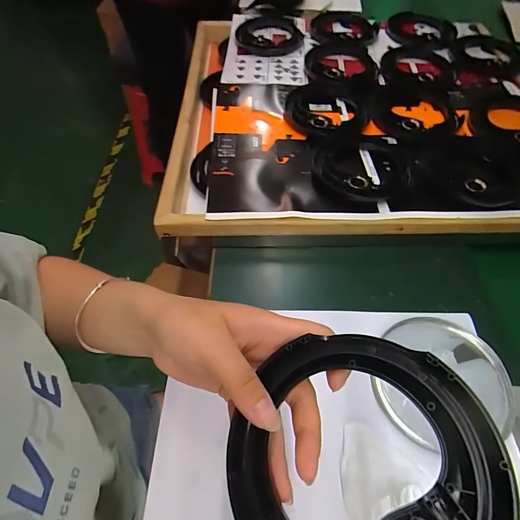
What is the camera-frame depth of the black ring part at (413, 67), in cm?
60.9
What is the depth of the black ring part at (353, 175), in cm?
45.9
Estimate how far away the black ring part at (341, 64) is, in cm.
62.7
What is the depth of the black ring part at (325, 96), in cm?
53.7
